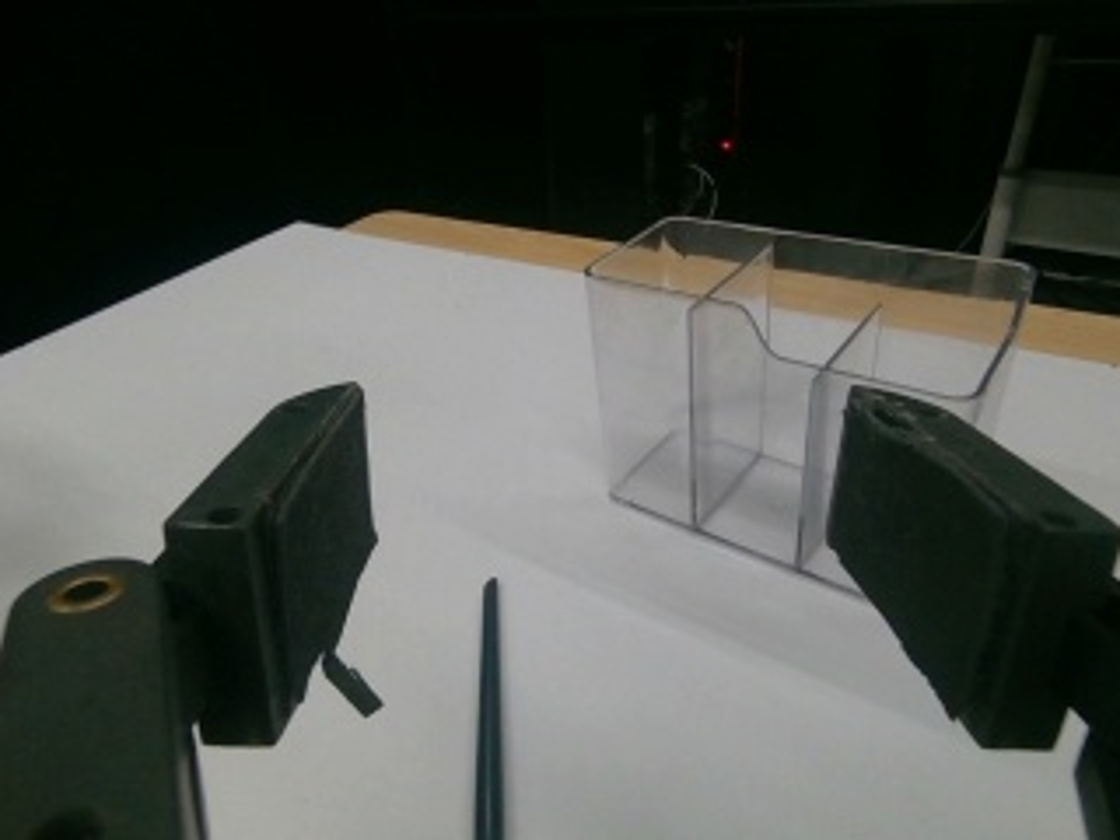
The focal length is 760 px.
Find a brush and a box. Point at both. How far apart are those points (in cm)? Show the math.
Brush: at (488, 719), depth ~ 23.5 cm
Box: at (778, 397), depth ~ 23.4 cm
Difference across the image ~ 13.4 cm
Depth difference = 23.5 - 23.4 = 0.1 cm
Distance = sqrt(difference across the image**2 + depth difference**2) = sqrt(13.4**2 + 0.1**2) = 13.4 cm
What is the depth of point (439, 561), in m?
0.299
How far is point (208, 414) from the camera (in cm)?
41.5
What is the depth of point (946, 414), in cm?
9.2
